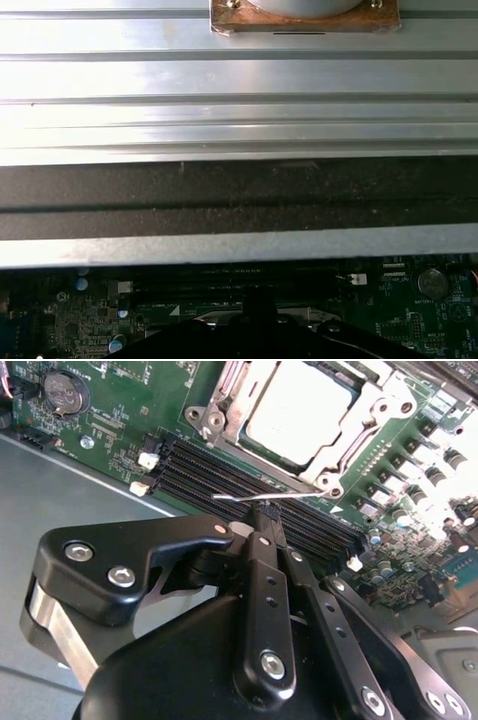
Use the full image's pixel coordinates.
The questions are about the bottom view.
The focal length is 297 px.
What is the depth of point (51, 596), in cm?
7.1
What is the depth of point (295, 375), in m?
0.136
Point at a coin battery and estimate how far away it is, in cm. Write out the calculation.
Position in the image: (61, 392)
Opposite edges: (46, 402), (83, 383)
Apparent size = √((83 - 46)² + (402 - 383)²) = 42 px
Physical size ≈ 2.3 cm
Distance = focal length × physical size / apparent size = 297 × 2.3 / 42 = 16.3 cm
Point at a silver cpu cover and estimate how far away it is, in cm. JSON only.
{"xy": [362, 423], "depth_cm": 15.0}
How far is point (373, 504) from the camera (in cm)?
17.8
